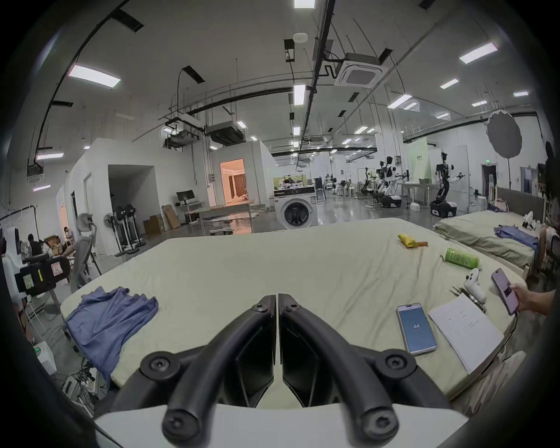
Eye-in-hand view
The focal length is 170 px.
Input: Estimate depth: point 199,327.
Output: Approximately 13.9 in
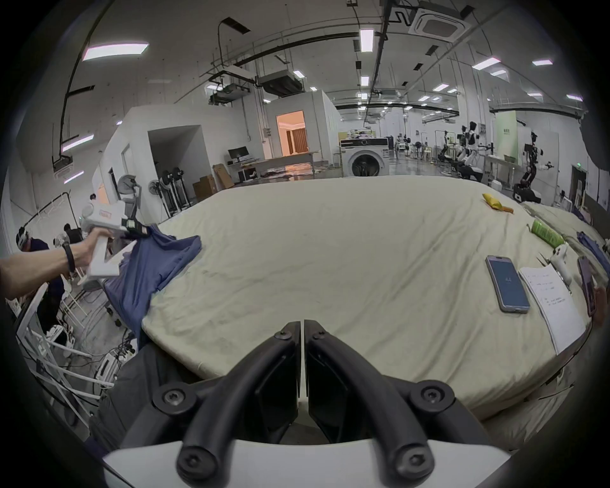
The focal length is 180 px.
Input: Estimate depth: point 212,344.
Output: Approximately 8.8 in
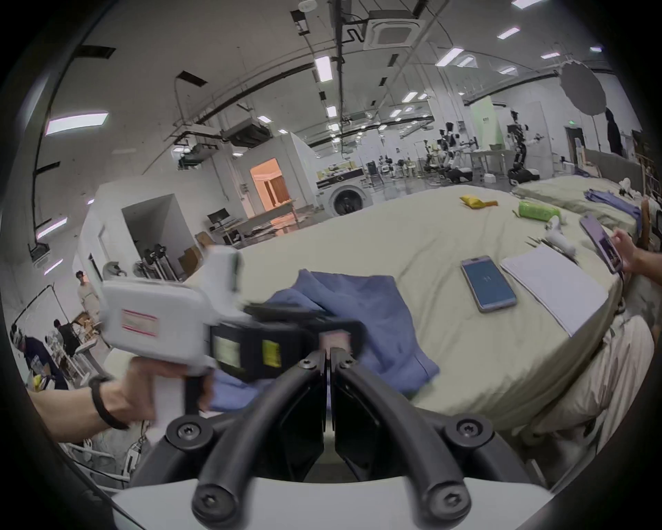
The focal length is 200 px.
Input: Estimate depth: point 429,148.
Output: Approximately 262.8 in
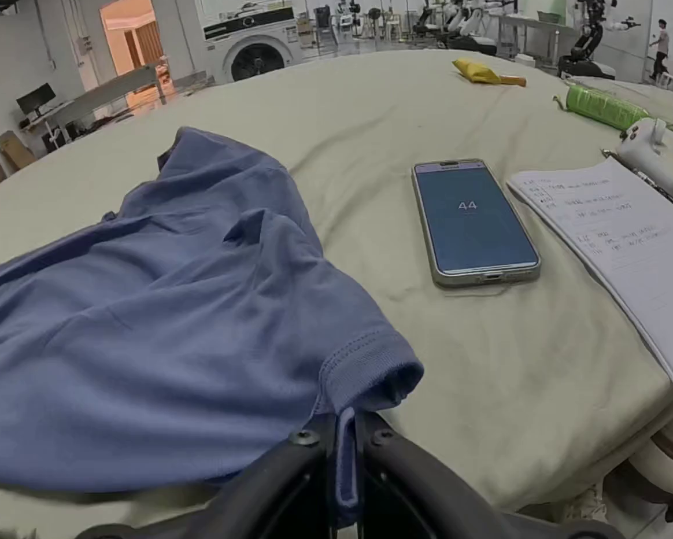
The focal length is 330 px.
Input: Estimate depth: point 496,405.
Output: Approximately 5.4 in
